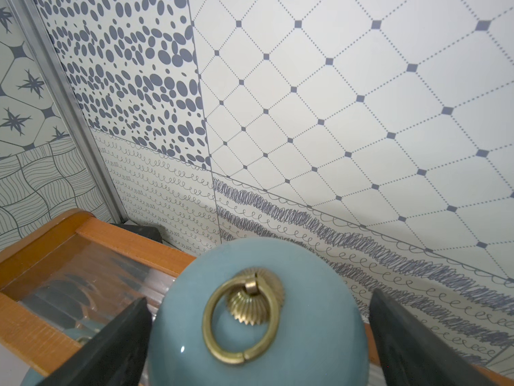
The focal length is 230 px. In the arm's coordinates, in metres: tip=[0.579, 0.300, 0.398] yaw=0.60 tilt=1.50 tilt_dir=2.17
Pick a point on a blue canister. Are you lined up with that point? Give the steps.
Blue canister: at (306, 347)
Where the gripper would land if lowered straight down: (260, 307)
Offset right in the picture ≈ 0.015 m
Offset up in the picture ≈ -0.019 m
Picture right, in the arm's axes = (cos(yaw), sin(yaw)) = (cos(0.60), sin(0.60)) = (0.825, 0.565)
Picture up, in the arm's axes = (-sin(yaw), cos(yaw)) = (-0.565, 0.825)
Move = offset right · picture right + offset up · picture up = 0.015 · (0.825, 0.565) + (-0.019) · (-0.565, 0.825) = (0.023, -0.007) m
New position = tip + move = (0.579, 0.300) + (0.023, -0.007) = (0.602, 0.293) m
Distance to move = √(0.023² + (-0.007)²) = 0.024 m
Lined up (within 0.02 m)? 0.024 ≥ 0.02, so no
